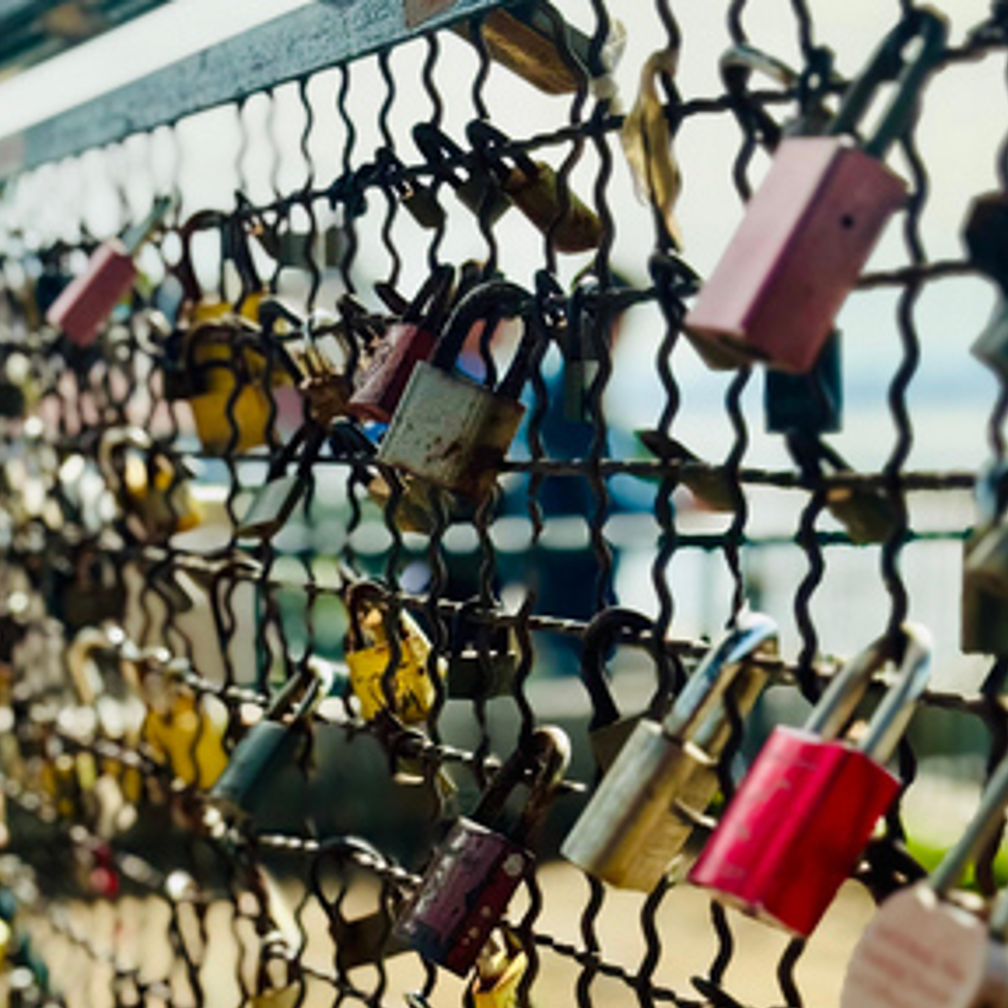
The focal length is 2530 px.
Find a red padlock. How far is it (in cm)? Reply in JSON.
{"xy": [817, 218], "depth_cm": 48.8}
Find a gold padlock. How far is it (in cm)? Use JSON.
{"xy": [386, 659], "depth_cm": 70.0}
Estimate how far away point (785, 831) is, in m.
0.49
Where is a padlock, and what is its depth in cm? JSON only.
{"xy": [953, 946], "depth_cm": 46.2}
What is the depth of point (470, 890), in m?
0.61
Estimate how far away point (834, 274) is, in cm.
49.4
